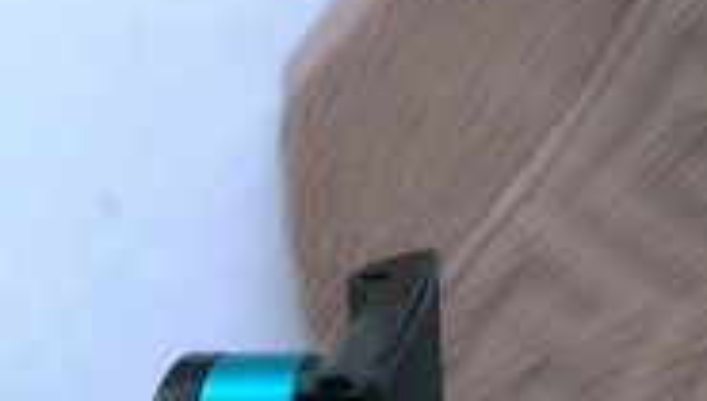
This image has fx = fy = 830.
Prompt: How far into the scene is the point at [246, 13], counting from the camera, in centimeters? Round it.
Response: 19 centimeters

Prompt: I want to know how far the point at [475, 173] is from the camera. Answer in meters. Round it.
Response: 0.16 meters

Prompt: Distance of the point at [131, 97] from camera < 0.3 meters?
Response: yes

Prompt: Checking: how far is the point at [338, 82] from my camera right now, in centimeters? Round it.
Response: 17 centimeters

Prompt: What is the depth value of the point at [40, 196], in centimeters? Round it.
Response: 18 centimeters

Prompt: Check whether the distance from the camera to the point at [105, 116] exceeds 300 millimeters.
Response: no

